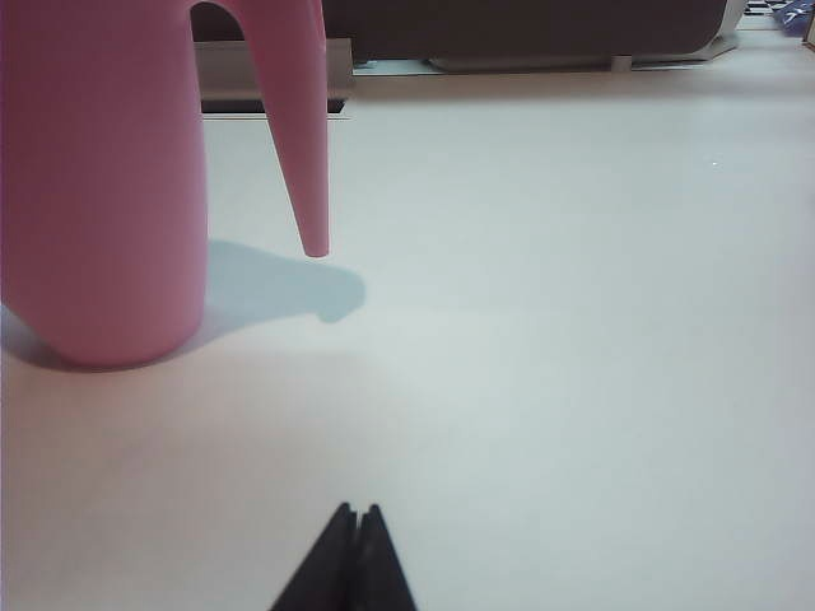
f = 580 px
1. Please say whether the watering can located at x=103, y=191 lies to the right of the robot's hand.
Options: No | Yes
No
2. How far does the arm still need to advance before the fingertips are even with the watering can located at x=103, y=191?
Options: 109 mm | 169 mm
169 mm
